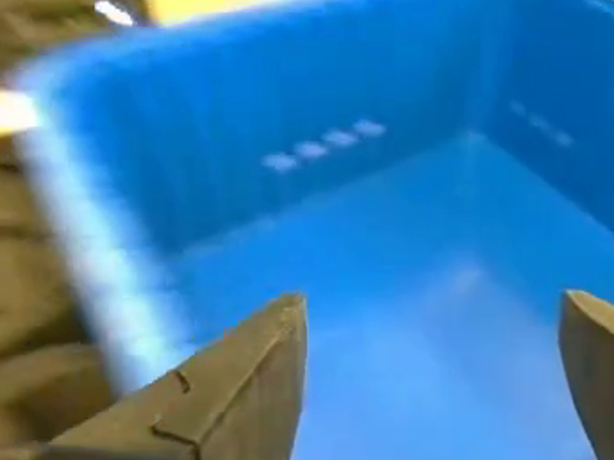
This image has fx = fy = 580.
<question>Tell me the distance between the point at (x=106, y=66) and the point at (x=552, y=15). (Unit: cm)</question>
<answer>38 centimetres.</answer>
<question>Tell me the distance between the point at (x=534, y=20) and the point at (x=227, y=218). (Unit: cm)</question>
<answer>34 centimetres.</answer>
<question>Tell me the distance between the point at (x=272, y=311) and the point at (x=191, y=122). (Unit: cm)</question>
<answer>38 centimetres.</answer>
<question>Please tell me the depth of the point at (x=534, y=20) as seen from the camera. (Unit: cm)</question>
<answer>52 centimetres.</answer>
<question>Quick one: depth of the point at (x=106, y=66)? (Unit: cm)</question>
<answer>40 centimetres.</answer>
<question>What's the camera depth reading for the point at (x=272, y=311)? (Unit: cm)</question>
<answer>10 centimetres.</answer>
